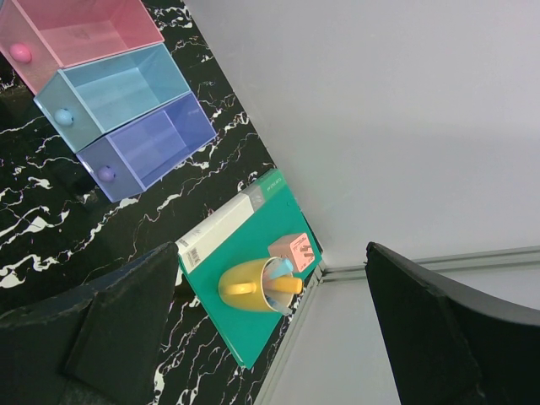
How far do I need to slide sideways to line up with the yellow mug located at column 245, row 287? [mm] left: 36 mm
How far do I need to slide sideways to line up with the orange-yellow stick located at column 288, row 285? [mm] right: 26 mm
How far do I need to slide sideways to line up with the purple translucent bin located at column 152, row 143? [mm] left: 177 mm
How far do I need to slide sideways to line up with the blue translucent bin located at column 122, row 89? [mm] left: 212 mm
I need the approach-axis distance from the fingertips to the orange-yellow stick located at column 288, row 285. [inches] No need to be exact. 6 in
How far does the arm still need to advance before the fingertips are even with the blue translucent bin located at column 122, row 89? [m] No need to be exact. 0.35 m
